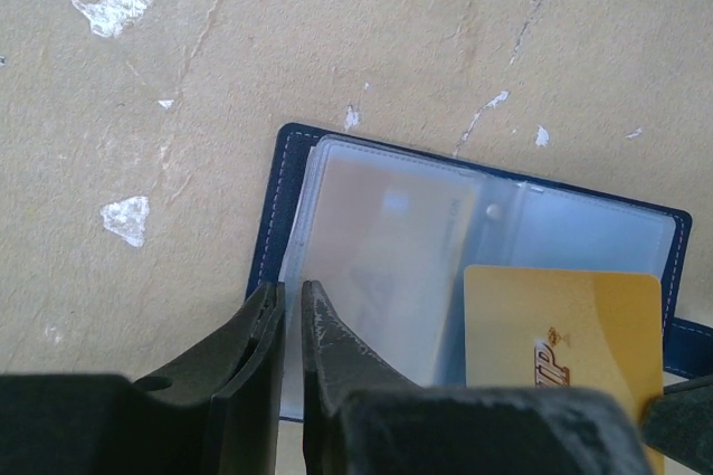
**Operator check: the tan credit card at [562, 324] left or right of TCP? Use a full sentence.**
To bring the tool in line with the tan credit card at [562, 324], nudge it right.

